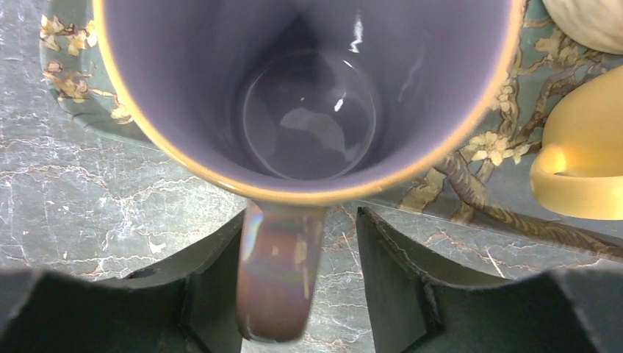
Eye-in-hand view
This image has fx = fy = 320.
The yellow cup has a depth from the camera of 14.2 cm.
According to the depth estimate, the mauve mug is 17.2 cm from the camera.
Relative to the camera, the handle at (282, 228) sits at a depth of 7.3 cm.
